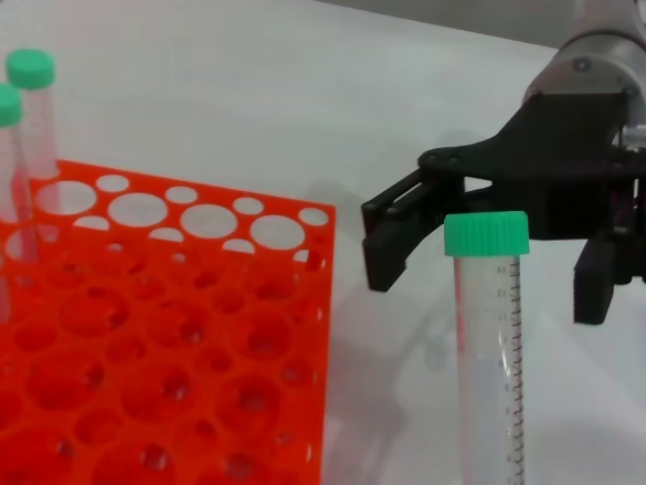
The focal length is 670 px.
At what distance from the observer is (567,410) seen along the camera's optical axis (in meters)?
0.343

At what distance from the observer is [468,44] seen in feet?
2.193

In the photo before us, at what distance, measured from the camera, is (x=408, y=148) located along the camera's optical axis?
50.3 centimetres

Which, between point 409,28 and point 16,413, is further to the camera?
point 409,28

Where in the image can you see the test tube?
(489, 387)

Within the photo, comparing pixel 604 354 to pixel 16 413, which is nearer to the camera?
pixel 16 413

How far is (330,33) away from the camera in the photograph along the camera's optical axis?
0.631m

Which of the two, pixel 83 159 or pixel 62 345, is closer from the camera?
pixel 62 345

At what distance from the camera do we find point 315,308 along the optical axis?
31.3cm

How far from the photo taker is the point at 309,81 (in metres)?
0.556

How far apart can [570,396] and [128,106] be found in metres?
0.343

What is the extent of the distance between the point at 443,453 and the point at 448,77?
1.271 feet

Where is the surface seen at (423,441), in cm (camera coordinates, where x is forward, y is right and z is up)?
(31.3, 4.7, -9.2)

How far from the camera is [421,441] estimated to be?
1.027ft

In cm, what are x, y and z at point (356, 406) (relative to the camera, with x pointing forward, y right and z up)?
(32.2, 1.6, -7.8)

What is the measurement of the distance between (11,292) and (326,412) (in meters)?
0.150

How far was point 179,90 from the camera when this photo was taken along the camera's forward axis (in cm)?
50.8

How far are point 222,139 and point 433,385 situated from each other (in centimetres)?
23.1
